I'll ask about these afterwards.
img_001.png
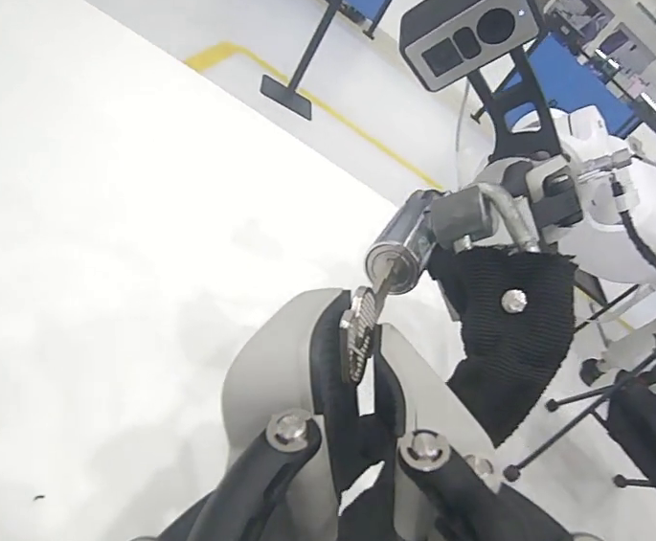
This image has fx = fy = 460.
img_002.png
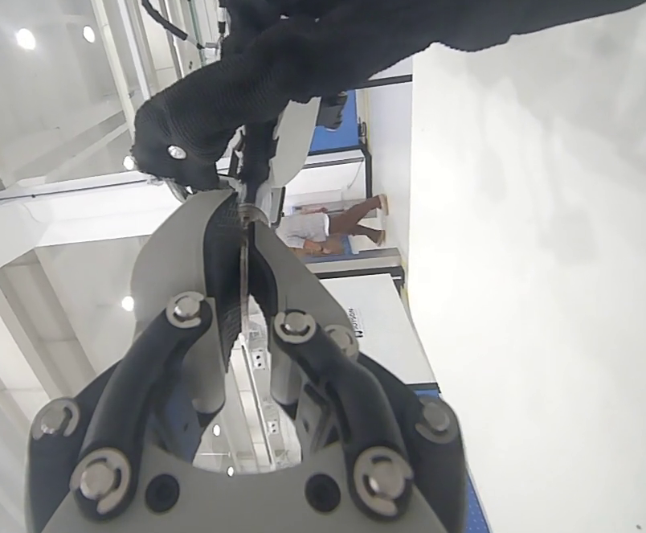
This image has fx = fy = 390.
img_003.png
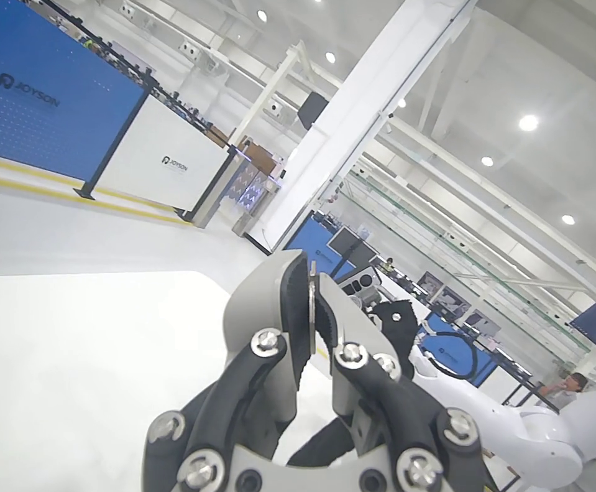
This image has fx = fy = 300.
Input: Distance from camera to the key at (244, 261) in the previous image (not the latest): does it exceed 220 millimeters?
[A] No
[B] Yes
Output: A
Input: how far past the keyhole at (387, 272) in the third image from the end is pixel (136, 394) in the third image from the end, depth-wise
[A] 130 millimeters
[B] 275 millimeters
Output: A
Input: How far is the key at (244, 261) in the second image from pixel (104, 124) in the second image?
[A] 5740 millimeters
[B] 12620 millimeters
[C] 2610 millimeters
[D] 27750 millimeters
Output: A
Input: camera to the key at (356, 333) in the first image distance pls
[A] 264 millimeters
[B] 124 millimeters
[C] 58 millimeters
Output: B
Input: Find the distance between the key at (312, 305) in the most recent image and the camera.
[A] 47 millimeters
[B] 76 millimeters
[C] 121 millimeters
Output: C
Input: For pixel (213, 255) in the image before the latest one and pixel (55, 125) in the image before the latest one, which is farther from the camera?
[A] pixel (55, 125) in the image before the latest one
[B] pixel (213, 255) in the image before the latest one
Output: A
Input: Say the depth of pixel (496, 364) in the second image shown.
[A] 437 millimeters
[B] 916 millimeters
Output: A
